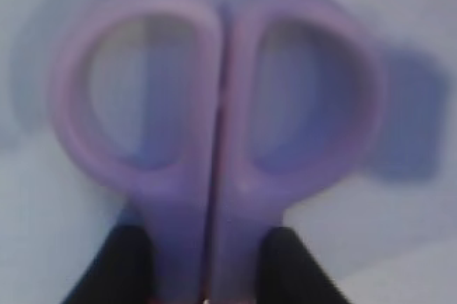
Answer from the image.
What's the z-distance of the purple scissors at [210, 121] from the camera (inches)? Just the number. 4
